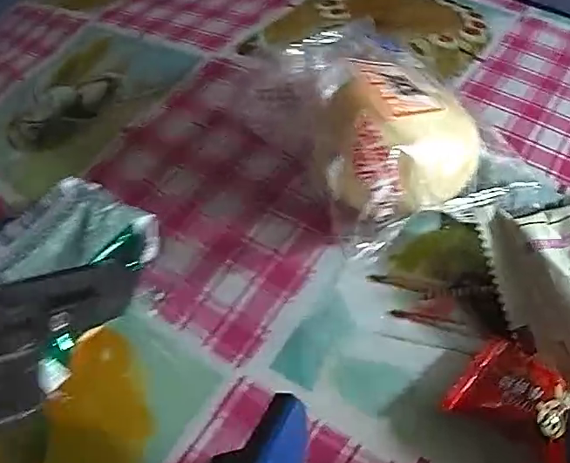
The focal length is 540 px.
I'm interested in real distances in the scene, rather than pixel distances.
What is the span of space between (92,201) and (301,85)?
8.3 cm

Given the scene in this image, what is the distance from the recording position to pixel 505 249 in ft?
0.511

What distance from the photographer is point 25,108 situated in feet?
0.924

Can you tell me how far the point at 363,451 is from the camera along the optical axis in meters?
0.143

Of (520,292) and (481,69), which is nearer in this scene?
(520,292)

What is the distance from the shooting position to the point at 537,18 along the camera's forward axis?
268 mm

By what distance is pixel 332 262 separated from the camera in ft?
0.603

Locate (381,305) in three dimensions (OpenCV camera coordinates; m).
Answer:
(0.031, 0.024, 0.170)

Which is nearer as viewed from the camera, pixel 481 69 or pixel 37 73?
pixel 481 69

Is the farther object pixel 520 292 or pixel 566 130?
pixel 566 130

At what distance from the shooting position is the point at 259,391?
15.9cm

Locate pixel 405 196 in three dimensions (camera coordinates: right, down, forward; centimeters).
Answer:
(3.6, -1.1, 15.9)

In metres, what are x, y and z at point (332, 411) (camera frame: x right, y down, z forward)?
(0.013, 0.053, 0.152)

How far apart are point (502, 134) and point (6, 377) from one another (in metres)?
0.197

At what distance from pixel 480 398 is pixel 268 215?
0.103 metres

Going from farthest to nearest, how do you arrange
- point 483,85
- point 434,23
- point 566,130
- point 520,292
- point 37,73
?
point 37,73 → point 434,23 → point 483,85 → point 566,130 → point 520,292

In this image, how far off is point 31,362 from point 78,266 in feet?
0.206

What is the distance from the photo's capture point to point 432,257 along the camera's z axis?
0.178 m

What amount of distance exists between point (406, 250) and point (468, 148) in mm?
41

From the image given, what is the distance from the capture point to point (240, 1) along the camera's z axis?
0.313 meters

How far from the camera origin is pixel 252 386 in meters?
0.161

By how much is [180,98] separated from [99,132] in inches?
1.71

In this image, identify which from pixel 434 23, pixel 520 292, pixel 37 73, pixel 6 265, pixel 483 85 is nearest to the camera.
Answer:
pixel 520 292
